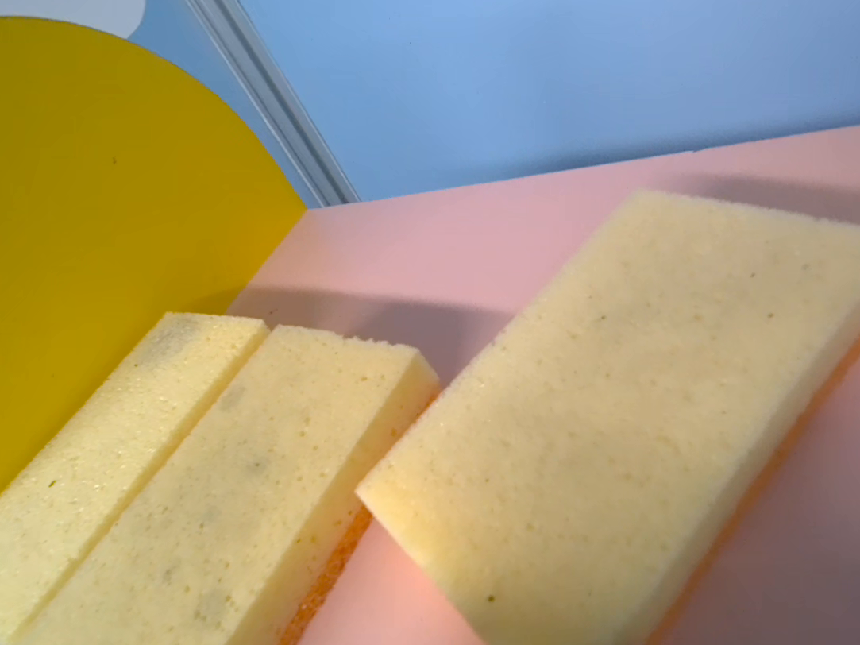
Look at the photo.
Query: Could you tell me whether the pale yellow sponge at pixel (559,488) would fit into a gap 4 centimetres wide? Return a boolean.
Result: false
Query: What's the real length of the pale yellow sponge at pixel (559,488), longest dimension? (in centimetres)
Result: about 11.4 centimetres
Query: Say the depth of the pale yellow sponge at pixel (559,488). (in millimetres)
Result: about 112 millimetres
